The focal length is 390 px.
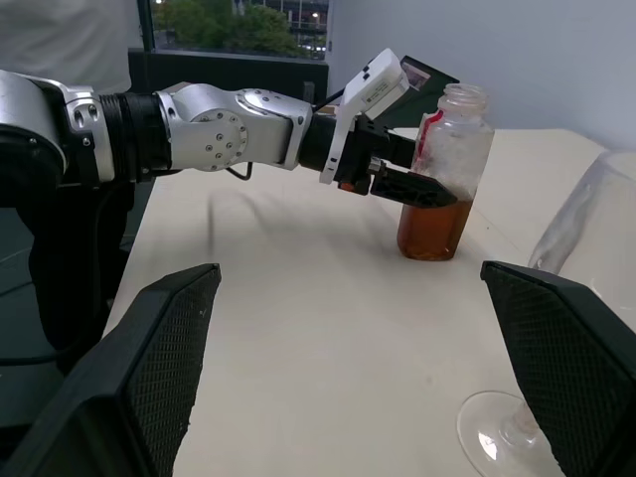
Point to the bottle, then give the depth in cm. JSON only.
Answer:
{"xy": [441, 169], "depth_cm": 32.5}

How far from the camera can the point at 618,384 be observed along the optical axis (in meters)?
0.061

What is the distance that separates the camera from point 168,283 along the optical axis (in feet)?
0.271

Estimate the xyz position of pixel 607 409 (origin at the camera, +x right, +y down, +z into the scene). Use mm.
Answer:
(46, 27, 61)

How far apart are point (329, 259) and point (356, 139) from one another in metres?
0.111

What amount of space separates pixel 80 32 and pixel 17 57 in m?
0.122

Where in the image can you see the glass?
(585, 248)

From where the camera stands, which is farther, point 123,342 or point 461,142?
point 461,142

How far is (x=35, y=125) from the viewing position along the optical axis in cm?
24.3

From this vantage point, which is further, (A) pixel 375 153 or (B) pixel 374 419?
(A) pixel 375 153

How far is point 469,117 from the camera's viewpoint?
30.9 cm

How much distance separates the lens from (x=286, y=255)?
1.207 ft

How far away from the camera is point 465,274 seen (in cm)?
36.3

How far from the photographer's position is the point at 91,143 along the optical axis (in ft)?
0.909

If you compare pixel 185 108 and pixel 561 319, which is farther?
pixel 185 108

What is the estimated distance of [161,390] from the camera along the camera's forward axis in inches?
2.60

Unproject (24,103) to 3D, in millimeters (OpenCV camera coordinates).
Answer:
(-181, -86, 246)

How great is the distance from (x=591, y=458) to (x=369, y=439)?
182 mm

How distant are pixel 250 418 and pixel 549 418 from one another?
0.630 feet
